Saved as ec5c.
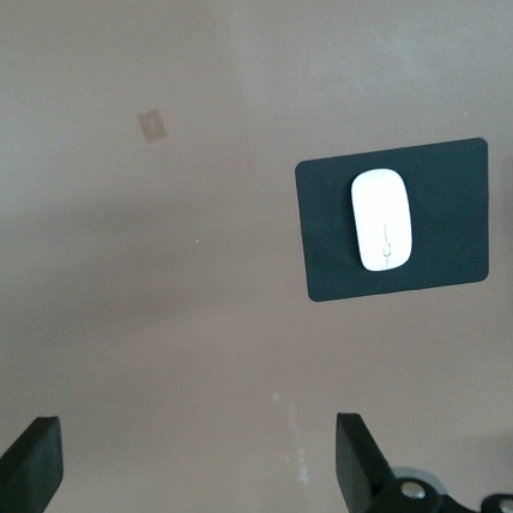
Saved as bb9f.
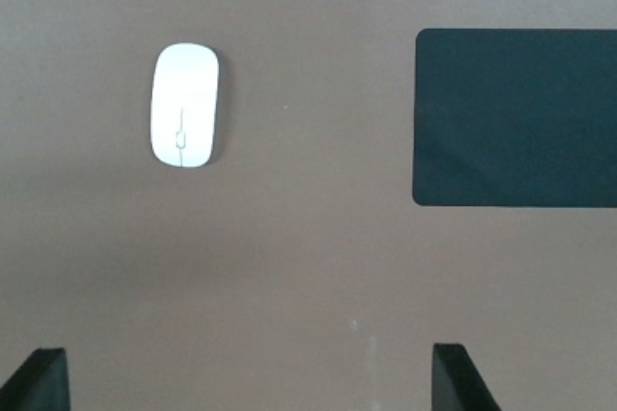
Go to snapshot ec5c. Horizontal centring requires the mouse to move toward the left.
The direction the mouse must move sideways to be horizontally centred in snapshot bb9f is right.
